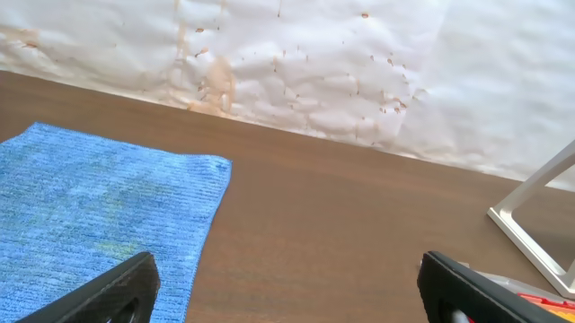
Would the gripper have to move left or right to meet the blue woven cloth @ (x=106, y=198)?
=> Left!
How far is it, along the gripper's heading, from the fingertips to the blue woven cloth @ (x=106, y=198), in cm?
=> It's 20 centimetres.
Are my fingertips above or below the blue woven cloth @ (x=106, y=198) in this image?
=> The fingertips appear below the blue woven cloth @ (x=106, y=198) in the image.
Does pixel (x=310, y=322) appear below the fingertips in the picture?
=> Yes.
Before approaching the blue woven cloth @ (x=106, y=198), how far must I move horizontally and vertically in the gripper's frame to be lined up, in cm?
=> It's 22 centimetres to the left and 11 centimetres down in the gripper's frame.
